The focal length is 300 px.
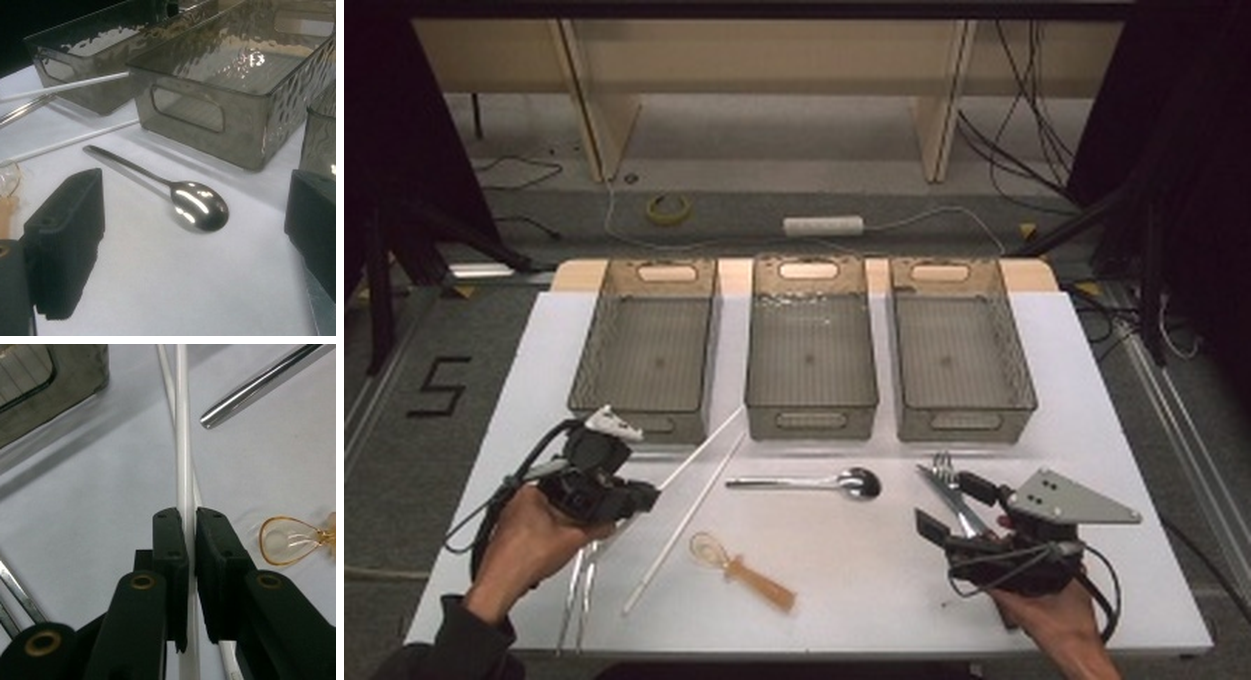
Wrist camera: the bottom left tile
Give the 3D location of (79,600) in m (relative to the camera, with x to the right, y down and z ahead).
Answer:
(-0.047, 0.047, 0.159)

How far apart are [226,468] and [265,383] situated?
0.066 m

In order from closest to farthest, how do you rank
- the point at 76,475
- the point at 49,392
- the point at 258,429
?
1. the point at 49,392
2. the point at 76,475
3. the point at 258,429

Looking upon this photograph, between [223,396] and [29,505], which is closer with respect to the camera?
[29,505]

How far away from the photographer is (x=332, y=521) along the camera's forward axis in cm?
17.9

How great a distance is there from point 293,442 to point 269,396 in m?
0.035

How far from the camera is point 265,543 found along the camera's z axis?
178mm

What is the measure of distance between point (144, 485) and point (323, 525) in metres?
0.110

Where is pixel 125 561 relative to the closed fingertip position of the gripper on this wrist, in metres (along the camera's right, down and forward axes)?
(-0.031, 0.020, 0.052)

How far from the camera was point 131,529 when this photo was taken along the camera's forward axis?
0.170 metres

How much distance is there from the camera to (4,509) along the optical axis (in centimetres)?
16.4

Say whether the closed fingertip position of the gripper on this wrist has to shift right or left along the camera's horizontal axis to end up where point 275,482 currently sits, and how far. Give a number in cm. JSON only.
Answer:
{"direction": "right", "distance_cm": 5.8}

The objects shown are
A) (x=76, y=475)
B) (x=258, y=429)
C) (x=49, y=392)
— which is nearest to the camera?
(x=49, y=392)

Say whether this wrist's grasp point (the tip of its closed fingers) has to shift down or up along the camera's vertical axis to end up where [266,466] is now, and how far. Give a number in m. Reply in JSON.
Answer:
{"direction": "up", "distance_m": 0.036}

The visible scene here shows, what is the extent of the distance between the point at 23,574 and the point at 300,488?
16.8cm

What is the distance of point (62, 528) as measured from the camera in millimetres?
166

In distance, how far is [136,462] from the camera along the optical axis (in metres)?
0.179

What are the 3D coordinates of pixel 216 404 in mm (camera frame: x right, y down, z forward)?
(30, -68, 193)

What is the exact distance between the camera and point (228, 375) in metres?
0.200

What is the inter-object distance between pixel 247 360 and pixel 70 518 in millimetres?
155

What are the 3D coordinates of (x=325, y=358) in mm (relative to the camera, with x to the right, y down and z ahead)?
(109, -107, 212)

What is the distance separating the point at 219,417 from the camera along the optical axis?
0.190 m

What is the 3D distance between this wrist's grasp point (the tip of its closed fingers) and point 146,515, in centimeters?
6.3

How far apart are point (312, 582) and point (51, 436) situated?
174 millimetres

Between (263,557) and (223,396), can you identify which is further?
(223,396)

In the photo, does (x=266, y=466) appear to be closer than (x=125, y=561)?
No

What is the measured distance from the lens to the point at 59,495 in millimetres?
169
